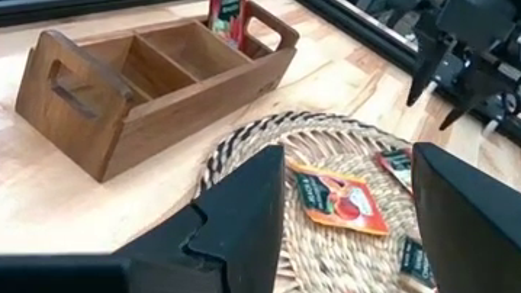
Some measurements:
My fingers vs the wooden compartment tray at (124, 93): how far apart, left to right?
Answer: 11.2 centimeters to the left.
Suppose you drive the end effector forward by 9 centimeters. Would you still come up short of the wooden compartment tray at (124, 93)? True or false?
Answer: true
